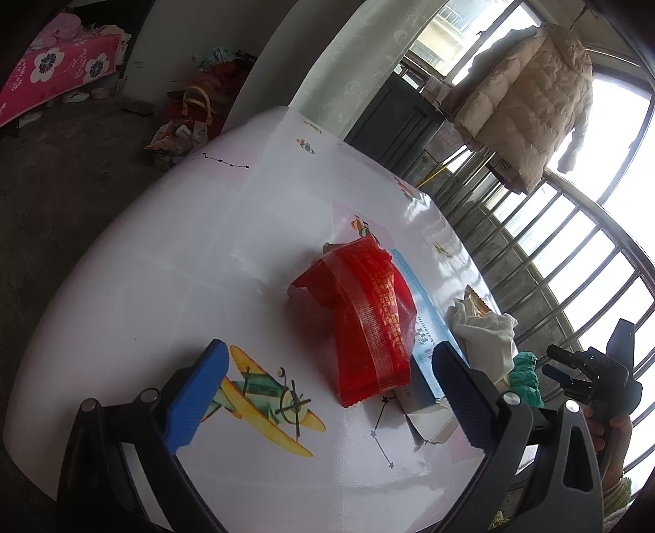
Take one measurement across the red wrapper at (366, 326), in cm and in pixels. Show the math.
Actual size ≈ 9.0 cm
Edges: (334, 248), (392, 387)
Size in the image = √((392 - 334)² + (387 - 248)²) = 151 px
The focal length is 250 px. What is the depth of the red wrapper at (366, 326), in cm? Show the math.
Depth = focal length · actual size / size in the image = 250 · 9.0 / 151 = 14.9 cm
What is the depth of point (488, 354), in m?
0.202
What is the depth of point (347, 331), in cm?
13.7
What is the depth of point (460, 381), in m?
0.079
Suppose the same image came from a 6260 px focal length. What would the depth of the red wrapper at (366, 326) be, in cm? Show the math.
Depth = focal length · actual size / size in the image = 6260 · 9.0 / 151 = 373.1 cm
